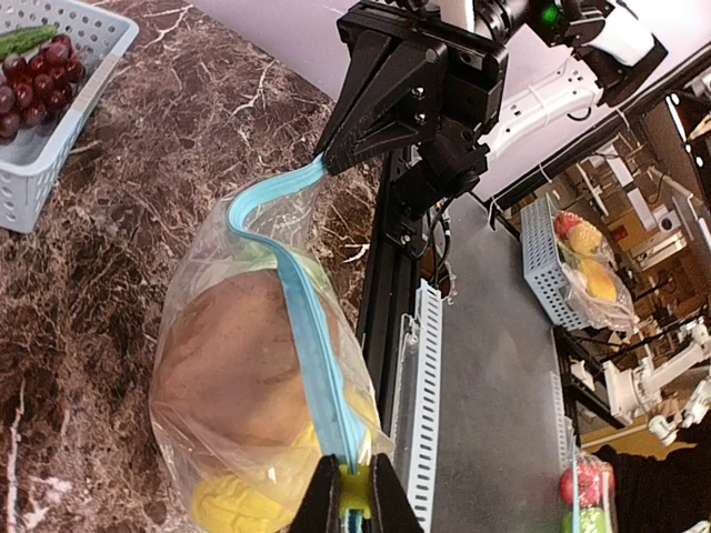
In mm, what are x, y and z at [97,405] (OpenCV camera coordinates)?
(-163, 90, 202)

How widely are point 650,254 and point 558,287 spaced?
4.14 meters

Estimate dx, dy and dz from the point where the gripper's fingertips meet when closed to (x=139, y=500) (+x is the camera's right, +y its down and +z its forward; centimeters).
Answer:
(-13.5, 9.5, 9.6)

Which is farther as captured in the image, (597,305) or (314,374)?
(597,305)

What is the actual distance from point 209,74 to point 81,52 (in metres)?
0.18

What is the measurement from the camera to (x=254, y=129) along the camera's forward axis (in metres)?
0.43

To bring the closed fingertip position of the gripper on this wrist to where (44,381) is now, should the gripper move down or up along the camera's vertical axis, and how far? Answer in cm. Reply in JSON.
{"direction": "down", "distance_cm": 1.9}

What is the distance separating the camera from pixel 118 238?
265 millimetres

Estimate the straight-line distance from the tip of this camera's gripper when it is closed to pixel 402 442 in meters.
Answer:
0.28

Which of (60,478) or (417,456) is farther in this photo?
(417,456)

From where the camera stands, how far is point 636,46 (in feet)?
0.94

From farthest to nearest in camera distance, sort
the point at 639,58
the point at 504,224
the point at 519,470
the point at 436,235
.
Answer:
the point at 504,224, the point at 436,235, the point at 519,470, the point at 639,58

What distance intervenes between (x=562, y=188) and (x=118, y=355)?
469.4 centimetres

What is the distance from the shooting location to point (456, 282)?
54.5 centimetres

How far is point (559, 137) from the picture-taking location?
634mm

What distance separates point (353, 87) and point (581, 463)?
0.61 m

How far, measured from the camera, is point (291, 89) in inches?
20.72

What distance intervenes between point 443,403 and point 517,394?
0.19 metres

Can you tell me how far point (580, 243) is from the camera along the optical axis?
0.70m

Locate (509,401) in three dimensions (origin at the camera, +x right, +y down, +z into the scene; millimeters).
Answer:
(239, 194, 499)

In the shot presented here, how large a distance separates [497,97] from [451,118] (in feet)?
0.10

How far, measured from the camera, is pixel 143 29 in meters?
0.39

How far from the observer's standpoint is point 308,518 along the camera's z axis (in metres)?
0.06

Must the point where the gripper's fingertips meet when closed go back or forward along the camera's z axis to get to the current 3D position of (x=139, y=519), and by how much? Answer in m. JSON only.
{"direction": "forward", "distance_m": 0.090}

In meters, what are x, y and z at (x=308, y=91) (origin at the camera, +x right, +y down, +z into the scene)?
(-0.059, -0.278, 0.555)

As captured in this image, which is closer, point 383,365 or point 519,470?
point 383,365

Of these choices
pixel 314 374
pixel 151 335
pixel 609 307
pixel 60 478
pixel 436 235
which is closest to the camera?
pixel 314 374
